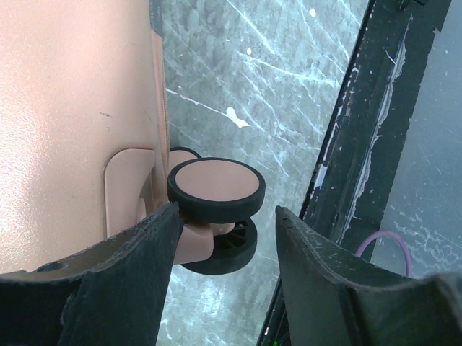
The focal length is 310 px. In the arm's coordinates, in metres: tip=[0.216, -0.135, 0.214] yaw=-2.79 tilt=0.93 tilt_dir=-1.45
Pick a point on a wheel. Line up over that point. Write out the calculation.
Wheel: at (234, 248)
Where the gripper would land: (221, 210)
Error right in the picture ~ 0.014 m
Error up in the picture ~ -0.024 m
Picture right, in the arm's axes = (cos(yaw), sin(yaw)) = (cos(-2.79), sin(-2.79)) = (-0.939, -0.344)
Picture up, in the arm's axes = (-sin(yaw), cos(yaw)) = (0.344, -0.939)
Move = error right * picture right + error up * picture up = 0.014 * (-0.939, -0.344) + (-0.024) * (0.344, -0.939) = (-0.021, 0.018) m
New position = tip + move = (0.216, -0.135) + (-0.021, 0.018) = (0.195, -0.117) m
Distance to move = sqrt((-0.021)**2 + 0.018**2) = 0.028 m
Already lined up (within 0.02 m)? 0.028 >= 0.02, so no
